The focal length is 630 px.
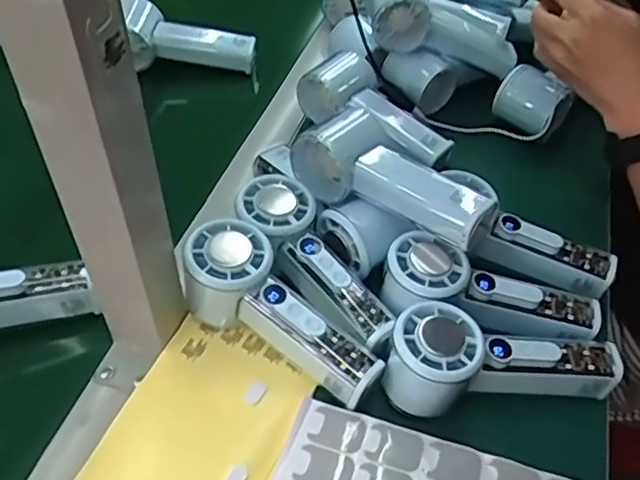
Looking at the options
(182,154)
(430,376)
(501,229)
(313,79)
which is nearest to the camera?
(430,376)

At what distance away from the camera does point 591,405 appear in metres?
0.427

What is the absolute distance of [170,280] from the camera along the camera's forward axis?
0.426 meters

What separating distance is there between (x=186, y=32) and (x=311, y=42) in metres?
0.154

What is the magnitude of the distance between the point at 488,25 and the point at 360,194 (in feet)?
1.005

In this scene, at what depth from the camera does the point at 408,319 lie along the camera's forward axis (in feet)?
1.320

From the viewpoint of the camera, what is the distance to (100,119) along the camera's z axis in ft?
0.985

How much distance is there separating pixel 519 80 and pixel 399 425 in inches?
14.58

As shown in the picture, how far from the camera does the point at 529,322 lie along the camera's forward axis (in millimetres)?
436

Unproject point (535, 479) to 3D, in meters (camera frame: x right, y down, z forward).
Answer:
(0.132, 0.147, 0.377)

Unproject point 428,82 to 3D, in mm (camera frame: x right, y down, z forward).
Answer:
(104, -151, 606)

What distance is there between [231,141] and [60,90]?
1.471ft

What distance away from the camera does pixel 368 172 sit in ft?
1.482

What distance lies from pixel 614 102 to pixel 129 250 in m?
0.393

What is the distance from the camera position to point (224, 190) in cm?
60.9

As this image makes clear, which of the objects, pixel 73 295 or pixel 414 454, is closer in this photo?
pixel 414 454

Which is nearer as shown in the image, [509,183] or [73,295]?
[73,295]

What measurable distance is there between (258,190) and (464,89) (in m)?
0.281

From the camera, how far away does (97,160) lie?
0.319m

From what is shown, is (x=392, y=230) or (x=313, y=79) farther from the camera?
(x=313, y=79)

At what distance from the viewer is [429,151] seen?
1.853ft

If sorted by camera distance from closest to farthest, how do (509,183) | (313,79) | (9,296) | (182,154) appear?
(9,296) → (313,79) → (509,183) → (182,154)

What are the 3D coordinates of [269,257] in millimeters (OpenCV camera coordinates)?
(-34, 12, 424)
